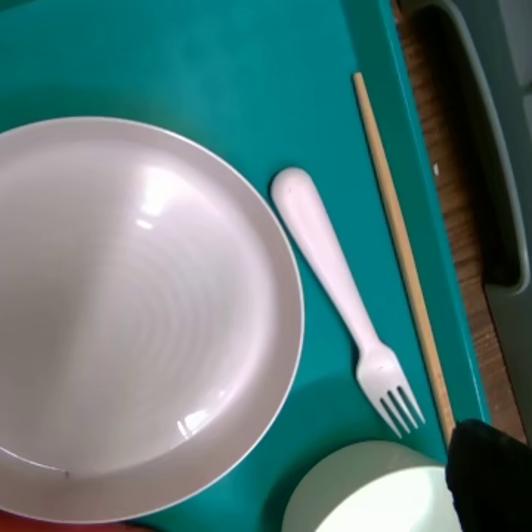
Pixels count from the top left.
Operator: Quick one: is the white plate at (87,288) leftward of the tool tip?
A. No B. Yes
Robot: B
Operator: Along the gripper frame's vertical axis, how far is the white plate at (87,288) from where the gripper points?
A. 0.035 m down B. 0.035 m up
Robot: A
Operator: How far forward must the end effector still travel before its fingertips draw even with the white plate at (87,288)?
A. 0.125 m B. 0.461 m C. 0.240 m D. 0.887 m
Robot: A
